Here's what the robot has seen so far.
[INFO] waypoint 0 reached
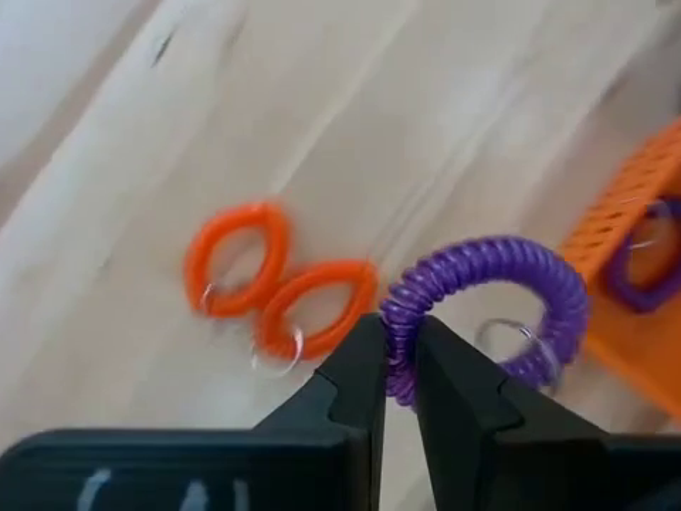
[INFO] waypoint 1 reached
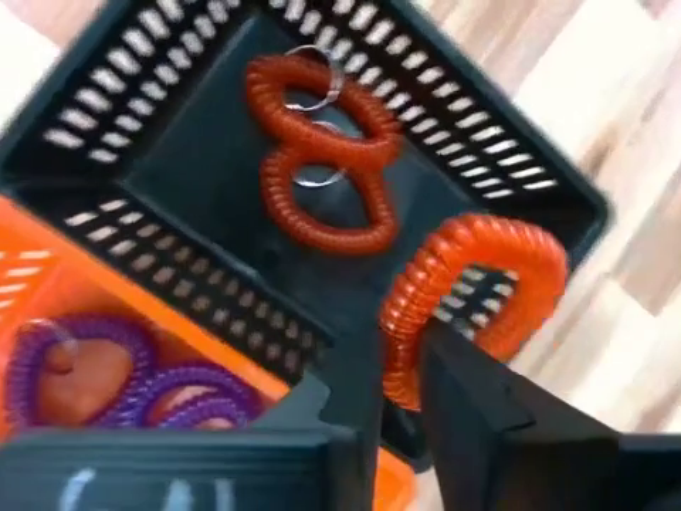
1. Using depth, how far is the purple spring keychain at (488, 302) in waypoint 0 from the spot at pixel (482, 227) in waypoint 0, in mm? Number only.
36
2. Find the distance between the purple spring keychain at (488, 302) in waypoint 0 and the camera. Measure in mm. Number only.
221
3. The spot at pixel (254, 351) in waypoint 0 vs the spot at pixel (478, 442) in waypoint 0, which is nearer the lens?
spot at pixel (478, 442) in waypoint 0
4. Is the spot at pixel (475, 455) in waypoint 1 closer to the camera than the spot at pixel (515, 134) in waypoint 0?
Yes
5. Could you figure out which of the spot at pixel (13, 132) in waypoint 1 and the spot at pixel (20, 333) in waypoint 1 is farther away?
spot at pixel (20, 333) in waypoint 1
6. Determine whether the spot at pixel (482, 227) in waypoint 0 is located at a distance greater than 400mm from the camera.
No
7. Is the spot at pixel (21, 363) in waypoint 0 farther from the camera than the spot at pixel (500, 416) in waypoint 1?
Yes
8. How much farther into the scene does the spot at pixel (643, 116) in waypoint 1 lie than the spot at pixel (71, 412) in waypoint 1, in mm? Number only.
60
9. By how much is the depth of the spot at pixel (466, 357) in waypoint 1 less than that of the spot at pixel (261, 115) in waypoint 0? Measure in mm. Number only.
137
